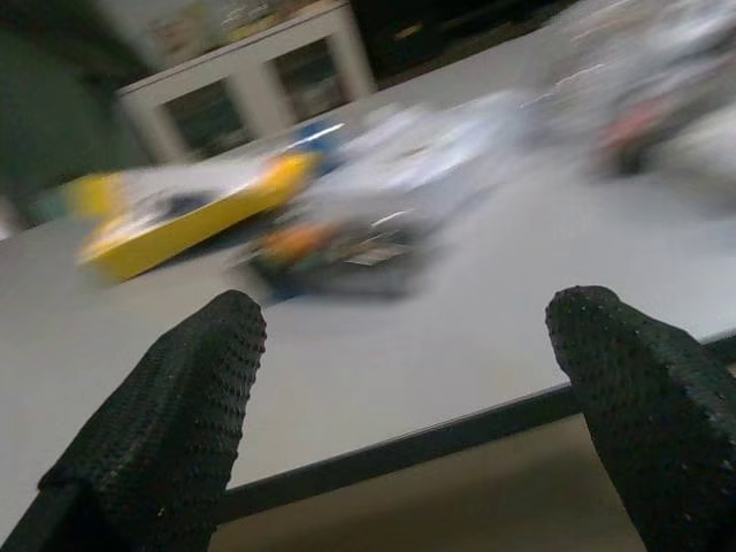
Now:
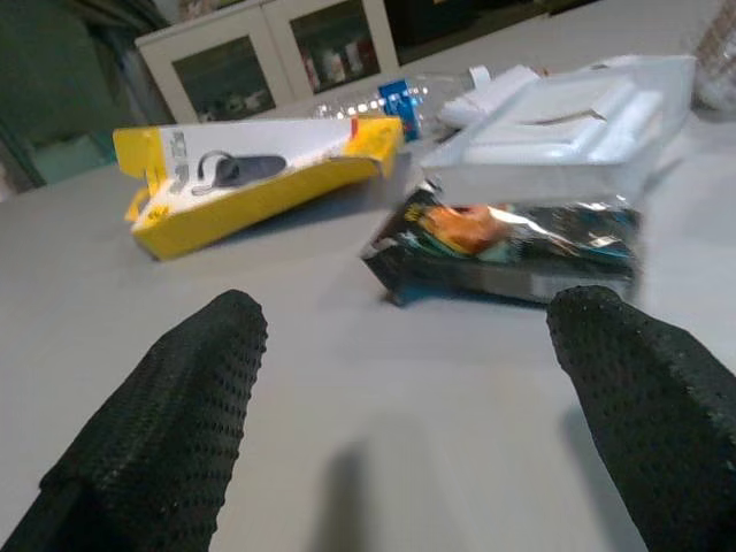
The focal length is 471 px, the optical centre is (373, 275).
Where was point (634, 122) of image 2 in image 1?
[460, 154]
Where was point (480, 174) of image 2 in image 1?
[345, 197]
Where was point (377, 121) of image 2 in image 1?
[293, 158]
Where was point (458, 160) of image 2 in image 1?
[334, 187]
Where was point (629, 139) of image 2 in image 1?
[451, 166]
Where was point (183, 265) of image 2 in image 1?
[137, 281]
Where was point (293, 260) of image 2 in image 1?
[216, 271]
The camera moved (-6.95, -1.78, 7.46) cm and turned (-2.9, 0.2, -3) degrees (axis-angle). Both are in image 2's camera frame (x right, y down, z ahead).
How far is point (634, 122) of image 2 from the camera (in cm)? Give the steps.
In image 1: (460, 154)
Lens distortion: small
Corrected for the turn = (460, 154) rotated by (2.9, -0.2, 3) degrees = (466, 133)
Shift in x = 466 - 634 = -168 px
Pixels from centre = 466 - 373 = 93 px
Depth = (focal length * move right - pixels from centre * move ahead) / shift = (471 * (-6.95) - 93 * 7.46) / (-168) = (-3273.45 - 693.78) / (-168) = -3967.23 / (-168) = 23.6 cm
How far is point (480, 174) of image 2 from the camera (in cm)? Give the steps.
In image 1: (345, 197)
Lens distortion: small
Corrected for the turn = (345, 197) rotated by (2.9, -0.2, 3) degrees = (348, 171)
Shift in x = 348 - 480 = -132 px
Pixels from centre = 348 - 373 = -25 px
Depth = (focal length * move right - pixels from centre * move ahead) / shift = (471 * (-6.95) - (-25) * 7.46) / (-132) = (-3273.45 - (-186.5)) / (-132) = -3086.95 / (-132) = 23.4 cm
